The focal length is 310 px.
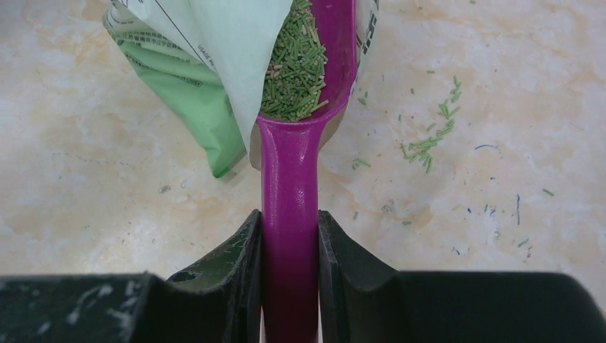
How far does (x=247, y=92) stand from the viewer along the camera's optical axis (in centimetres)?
12.2

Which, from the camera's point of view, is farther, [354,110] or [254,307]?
[354,110]

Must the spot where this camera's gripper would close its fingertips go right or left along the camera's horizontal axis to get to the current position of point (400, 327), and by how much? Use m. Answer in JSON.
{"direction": "right", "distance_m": 0.017}

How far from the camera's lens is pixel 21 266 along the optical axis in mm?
216

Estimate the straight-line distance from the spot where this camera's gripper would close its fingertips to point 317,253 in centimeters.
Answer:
2.8

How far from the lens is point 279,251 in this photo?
12.2cm

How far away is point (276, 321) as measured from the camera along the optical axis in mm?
119

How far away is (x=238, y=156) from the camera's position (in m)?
0.237

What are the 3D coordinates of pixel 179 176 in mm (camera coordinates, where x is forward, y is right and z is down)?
(240, -97, 3)

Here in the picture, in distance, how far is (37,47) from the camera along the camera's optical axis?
279 mm

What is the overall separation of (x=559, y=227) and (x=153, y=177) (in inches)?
12.40

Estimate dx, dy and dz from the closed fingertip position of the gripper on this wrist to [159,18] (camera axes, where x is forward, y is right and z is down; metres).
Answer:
(0.002, -0.067, -0.097)

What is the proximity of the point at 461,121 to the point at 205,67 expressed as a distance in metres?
0.211

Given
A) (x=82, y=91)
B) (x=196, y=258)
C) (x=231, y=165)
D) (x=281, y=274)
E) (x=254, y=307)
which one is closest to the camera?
(x=254, y=307)

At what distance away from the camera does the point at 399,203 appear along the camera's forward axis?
0.237 m

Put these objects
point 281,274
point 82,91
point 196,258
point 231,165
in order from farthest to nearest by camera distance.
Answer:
point 82,91 > point 231,165 > point 196,258 > point 281,274

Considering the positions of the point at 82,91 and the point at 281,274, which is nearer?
the point at 281,274

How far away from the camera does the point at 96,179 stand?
0.238m

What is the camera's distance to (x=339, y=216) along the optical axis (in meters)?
0.233

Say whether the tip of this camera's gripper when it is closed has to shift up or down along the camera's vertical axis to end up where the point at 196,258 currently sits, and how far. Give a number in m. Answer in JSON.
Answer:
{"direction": "down", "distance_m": 0.040}

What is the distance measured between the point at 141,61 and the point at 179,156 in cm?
7.4

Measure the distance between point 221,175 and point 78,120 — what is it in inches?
5.32

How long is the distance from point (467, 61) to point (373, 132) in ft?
0.393

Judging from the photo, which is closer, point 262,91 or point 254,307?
point 254,307

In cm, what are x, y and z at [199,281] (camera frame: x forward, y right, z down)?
(6.8, -2.3, 2.4)

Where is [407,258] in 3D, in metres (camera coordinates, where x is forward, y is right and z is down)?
(0.223, 0.076, 0.061)

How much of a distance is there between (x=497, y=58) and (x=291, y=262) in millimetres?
286
